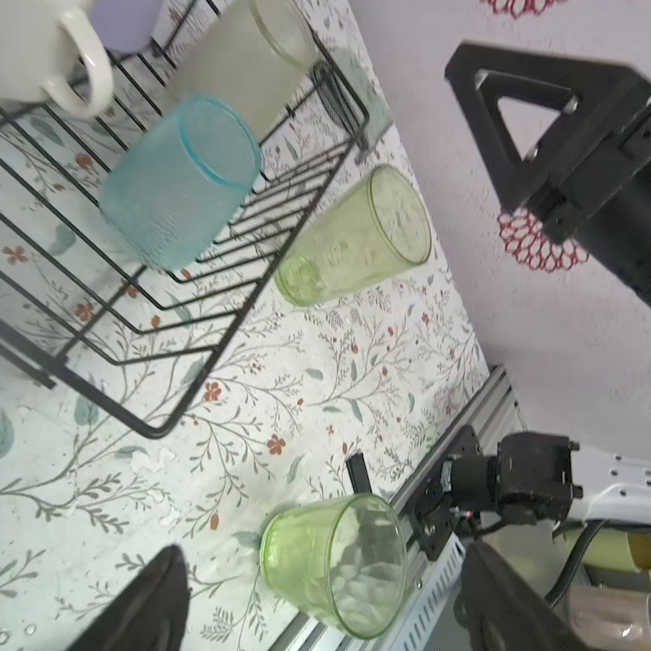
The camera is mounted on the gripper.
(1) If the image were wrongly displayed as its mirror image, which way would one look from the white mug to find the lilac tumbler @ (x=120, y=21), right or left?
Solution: left
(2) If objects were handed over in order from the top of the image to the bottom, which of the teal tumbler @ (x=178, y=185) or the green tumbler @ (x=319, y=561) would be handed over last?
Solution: the green tumbler
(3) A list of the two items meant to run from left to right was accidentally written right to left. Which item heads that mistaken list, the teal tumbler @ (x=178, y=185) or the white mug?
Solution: the teal tumbler
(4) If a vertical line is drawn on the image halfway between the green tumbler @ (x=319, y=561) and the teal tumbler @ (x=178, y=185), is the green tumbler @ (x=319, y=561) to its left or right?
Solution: right
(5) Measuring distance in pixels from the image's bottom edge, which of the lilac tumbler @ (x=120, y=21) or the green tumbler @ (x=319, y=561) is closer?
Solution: the green tumbler
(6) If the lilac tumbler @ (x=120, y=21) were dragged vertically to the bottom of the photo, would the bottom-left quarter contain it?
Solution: yes
